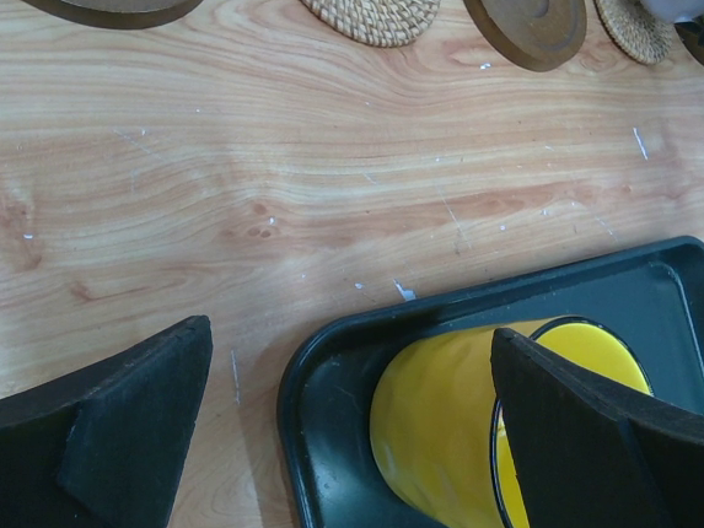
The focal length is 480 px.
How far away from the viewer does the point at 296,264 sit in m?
0.217

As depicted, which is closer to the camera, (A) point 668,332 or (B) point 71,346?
(B) point 71,346

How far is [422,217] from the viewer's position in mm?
254

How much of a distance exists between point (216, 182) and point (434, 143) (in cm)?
12.5

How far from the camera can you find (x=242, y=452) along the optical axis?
19.1 cm

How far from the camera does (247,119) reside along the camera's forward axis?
0.716 feet

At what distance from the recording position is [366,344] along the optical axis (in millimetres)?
223

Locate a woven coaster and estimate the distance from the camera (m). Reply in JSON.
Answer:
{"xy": [627, 17], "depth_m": 0.375}

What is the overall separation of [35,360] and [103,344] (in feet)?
0.072

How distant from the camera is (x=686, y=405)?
33.4 centimetres

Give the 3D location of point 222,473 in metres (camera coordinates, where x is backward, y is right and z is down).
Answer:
(-0.186, -0.051, 0.082)

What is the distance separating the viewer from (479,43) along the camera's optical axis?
0.300m

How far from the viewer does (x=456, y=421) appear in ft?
0.525

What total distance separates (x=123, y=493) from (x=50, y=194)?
0.127 metres

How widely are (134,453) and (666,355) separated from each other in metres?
0.357

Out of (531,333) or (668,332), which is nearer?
(531,333)

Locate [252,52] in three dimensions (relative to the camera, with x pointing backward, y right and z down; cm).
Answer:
(-22.5, -4.7, -9.9)

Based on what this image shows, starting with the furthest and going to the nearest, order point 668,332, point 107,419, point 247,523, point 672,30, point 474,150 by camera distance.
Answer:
point 672,30 → point 668,332 → point 474,150 → point 247,523 → point 107,419
